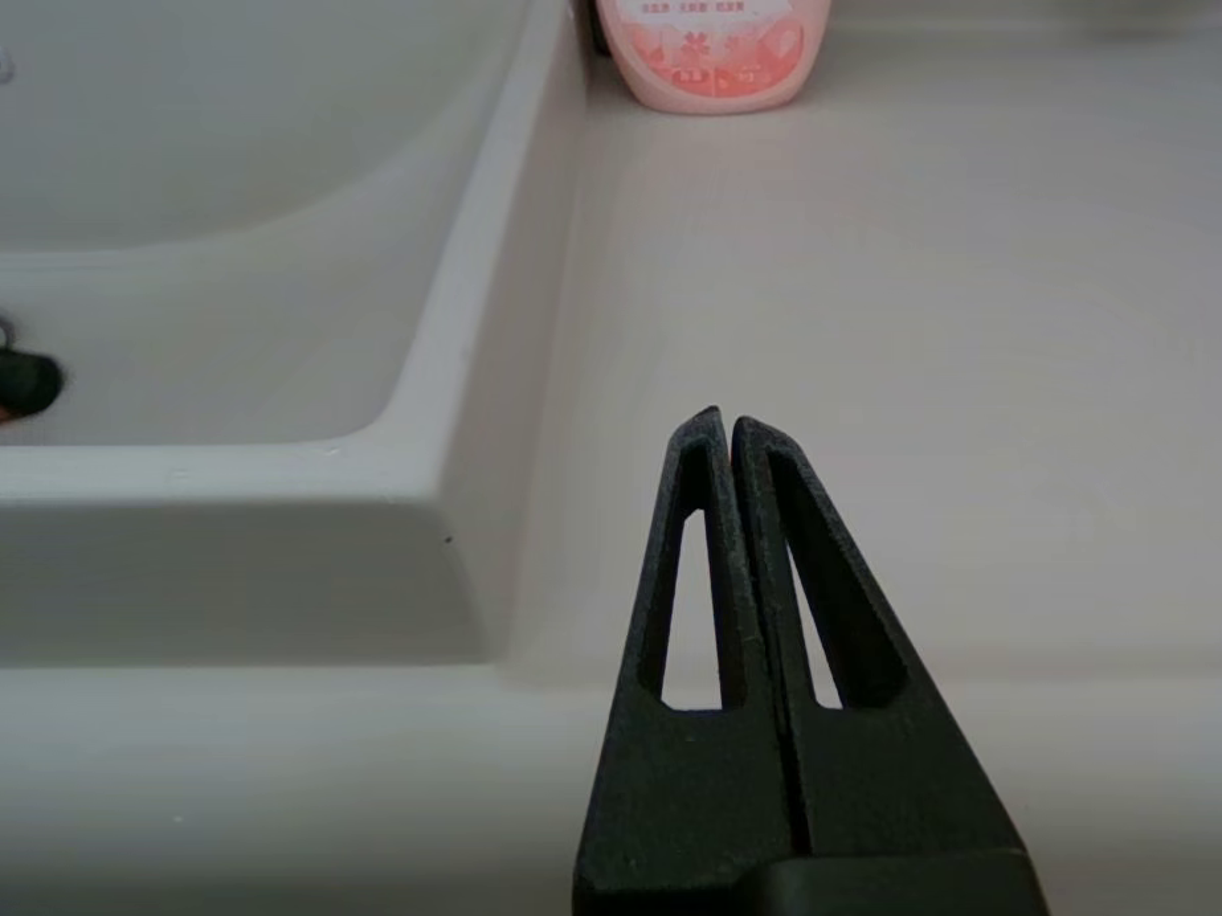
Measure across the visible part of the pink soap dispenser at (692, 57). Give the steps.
True span ≈ 9.2 cm
Edge pixels: (613, 57), (814, 57)
Span in the image = 814 − 613 = 201 px
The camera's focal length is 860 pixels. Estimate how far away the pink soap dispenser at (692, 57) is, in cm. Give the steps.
Distance = focal length × true span ÷ span in the image = 860 × 9.2 ÷ 201 = 39.4 cm
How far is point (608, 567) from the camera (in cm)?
22.2
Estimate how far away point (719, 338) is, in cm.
28.7
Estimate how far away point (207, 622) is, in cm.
18.6
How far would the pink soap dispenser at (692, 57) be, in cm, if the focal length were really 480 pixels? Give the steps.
Distance = focal length × true span ÷ span in the image = 480 × 9.2 ÷ 201 = 22.0 cm
